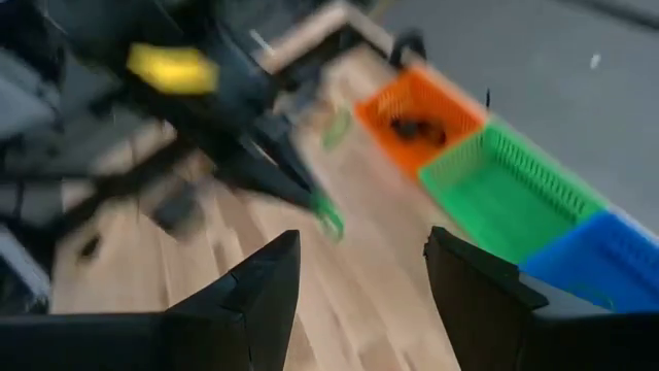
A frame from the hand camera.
Could you tell me the side and height adjustment to line the gripper up with the orange basket at pixel (422, 97)?
About 118 millimeters right and 4 millimeters up.

Still short of the green basket at pixel (513, 200) after the jaws advance 660 millimeters straight ahead? Yes or no?
no

Is the blue basket at pixel (600, 263) to your left, gripper-wise? Yes or no?
no

How big a vertical shift, in the tool frame, aims the gripper at the blue basket at pixel (600, 263)?
Around 130 millimeters down, I think.

How far is the blue basket at pixel (600, 263) in front of your fingers, counting only the direction they point?
Estimated 186 millimeters.

Lateral offset direction of the green basket at pixel (513, 200) relative to the TCP: left or right?
Looks like right.

After a 1000 millimeters push forward along its pointing axis, is the end effector still shy of the orange basket at pixel (422, 97)? Yes or no?
no

